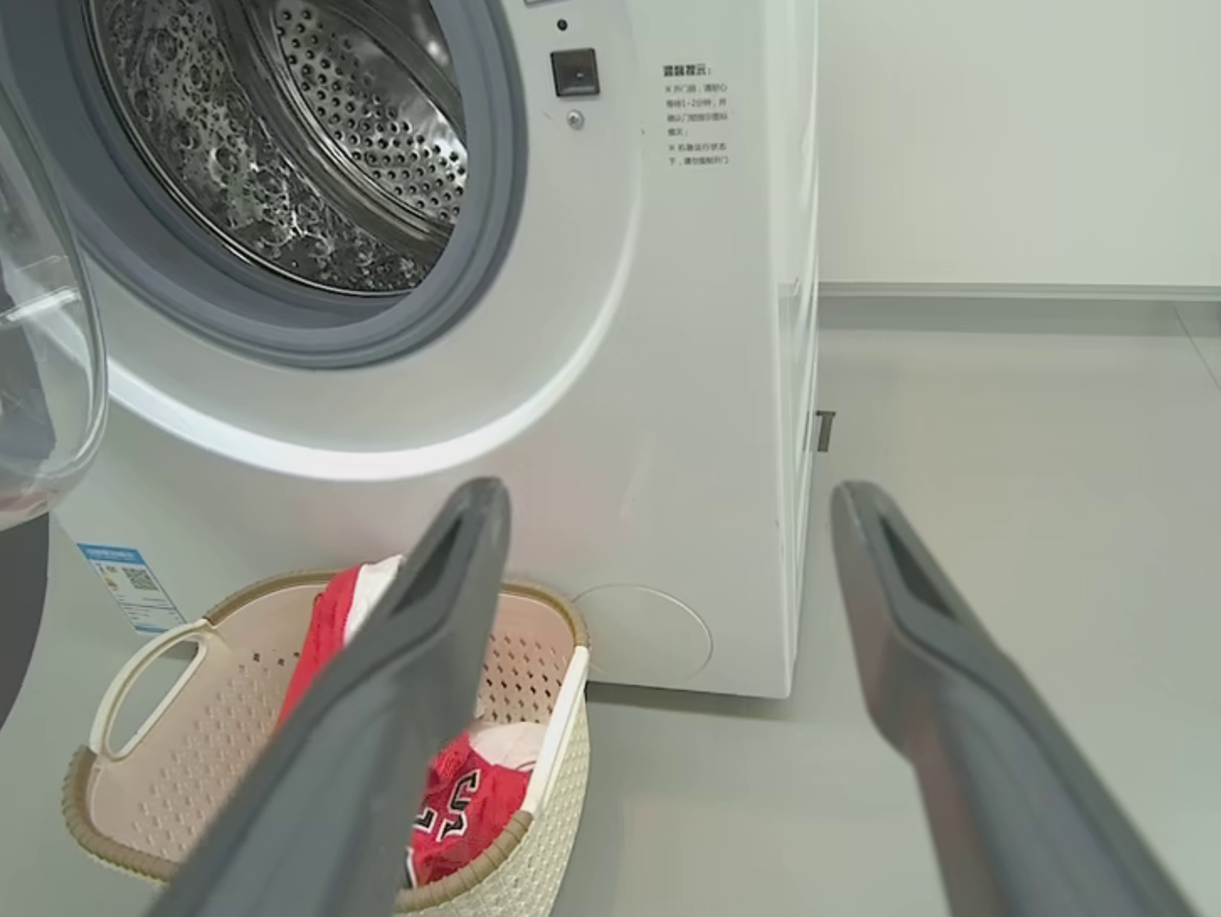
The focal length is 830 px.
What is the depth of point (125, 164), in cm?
49.6
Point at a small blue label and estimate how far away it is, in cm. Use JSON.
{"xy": [126, 584], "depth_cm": 67.7}
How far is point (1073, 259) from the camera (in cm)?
93.3
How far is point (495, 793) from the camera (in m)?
0.491
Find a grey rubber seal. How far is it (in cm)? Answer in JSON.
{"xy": [507, 162], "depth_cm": 41.5}
